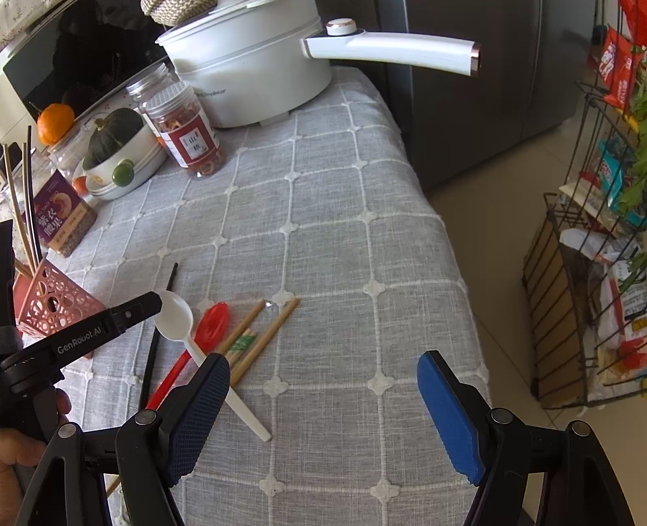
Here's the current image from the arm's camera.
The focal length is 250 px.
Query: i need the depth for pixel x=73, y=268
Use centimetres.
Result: 32.3 centimetres
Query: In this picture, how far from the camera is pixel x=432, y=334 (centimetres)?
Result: 19.2 centimetres
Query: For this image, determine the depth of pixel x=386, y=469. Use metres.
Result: 0.150 metres
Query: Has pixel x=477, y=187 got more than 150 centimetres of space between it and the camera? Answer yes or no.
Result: No
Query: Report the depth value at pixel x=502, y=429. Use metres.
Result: 0.064 metres
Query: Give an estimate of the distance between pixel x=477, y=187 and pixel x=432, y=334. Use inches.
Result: 23.3 inches
